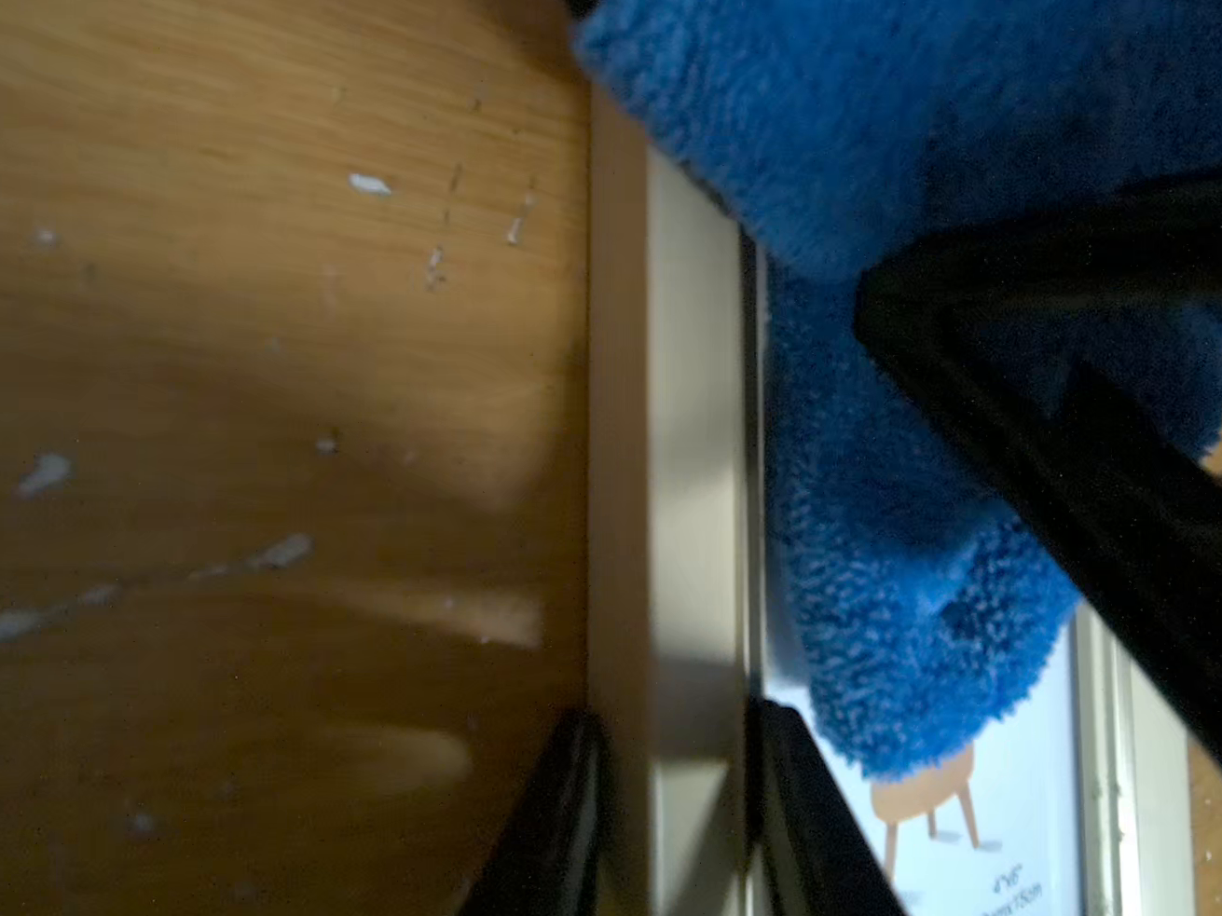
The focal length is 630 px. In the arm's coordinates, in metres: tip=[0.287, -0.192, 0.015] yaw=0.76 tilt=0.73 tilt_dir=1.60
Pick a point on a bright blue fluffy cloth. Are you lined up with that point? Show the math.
Bright blue fluffy cloth: at (912, 58)
Spot straight below the gripper: (656, 727)
Error right in the image ≈ 0.018 m
Error up in the image ≈ 0.087 m
Image right, in the arm's axes = (cos(yaw), sin(yaw)) = (cos(0.76), sin(0.76)) = (0.725, 0.689)
Image up, in the arm's axes = (-sin(yaw), cos(yaw)) = (-0.689, 0.725)
Move = error right × image right + error up × image up = 0.018 × (0.725, 0.689) + 0.087 × (-0.689, 0.725) = (-0.047, 0.075) m
New position = tip + move = (0.287, -0.192) + (-0.047, 0.075) = (0.240, -0.117) m
Distance to move = √((-0.047)² + 0.075²) = 0.089 m
Lined up (within 0.02 m)? 0.089 ≥ 0.02, so no
